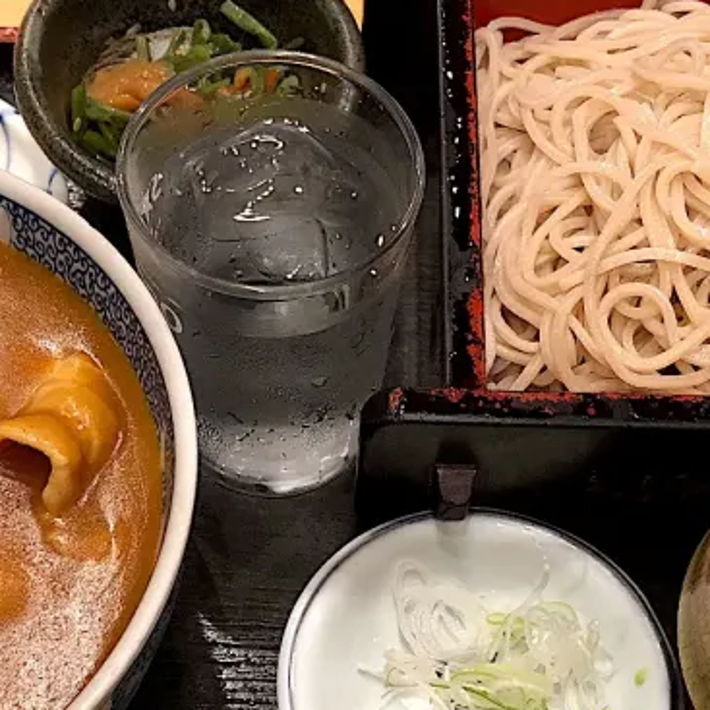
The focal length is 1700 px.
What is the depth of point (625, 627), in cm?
36.5
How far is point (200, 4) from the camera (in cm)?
42.4
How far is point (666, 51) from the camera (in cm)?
42.4
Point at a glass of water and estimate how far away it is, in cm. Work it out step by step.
Location: (273, 250)
Opposite edges: (262, 53), (289, 490)
Apparent size = √((289 - 262)² + (490 - 53)²) = 438 px
Actual size ≈ 9.6 cm
Depth = focal length · actual size / apparent size = 1700 · 9.6 / 438 = 37.3 cm
